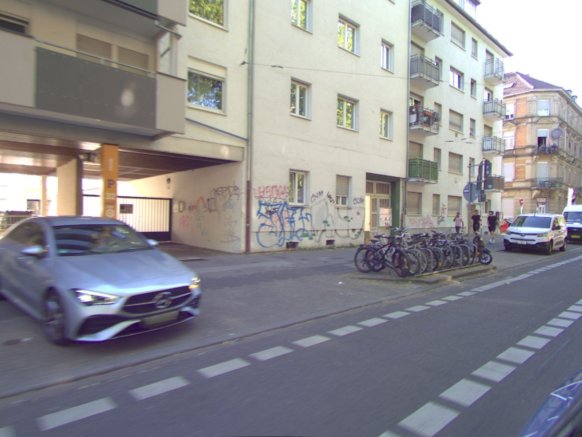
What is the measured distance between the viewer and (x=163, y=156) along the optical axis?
1191 centimetres

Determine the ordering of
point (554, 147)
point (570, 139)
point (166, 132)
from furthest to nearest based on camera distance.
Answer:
point (570, 139), point (554, 147), point (166, 132)

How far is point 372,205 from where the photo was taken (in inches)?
738

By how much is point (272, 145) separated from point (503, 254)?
33.8ft

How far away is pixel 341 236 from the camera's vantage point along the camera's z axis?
1618cm

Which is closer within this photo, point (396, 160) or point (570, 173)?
point (396, 160)

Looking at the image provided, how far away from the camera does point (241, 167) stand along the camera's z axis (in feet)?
41.6

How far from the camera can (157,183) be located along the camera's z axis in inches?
706

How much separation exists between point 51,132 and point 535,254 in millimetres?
18062

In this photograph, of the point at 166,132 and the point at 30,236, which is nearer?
the point at 30,236

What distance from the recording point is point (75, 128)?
9.00 meters

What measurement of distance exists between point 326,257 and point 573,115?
163ft

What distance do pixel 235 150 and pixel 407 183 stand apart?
1121 cm

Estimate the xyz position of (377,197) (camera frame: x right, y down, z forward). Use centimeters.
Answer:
(446, -105, 1903)

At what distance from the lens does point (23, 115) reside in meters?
8.24

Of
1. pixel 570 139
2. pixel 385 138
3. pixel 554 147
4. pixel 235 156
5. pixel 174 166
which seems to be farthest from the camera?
pixel 570 139

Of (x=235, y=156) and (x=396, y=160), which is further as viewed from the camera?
(x=396, y=160)

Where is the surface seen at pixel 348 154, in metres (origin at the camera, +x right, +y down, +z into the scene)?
(2.56, -2.76, 16.36)

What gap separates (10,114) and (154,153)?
401cm

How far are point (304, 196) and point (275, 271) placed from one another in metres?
5.99

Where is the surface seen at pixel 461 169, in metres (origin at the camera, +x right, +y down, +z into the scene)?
(11.49, -3.18, 25.10)

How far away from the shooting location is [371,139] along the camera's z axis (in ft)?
57.5

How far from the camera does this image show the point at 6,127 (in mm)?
8033
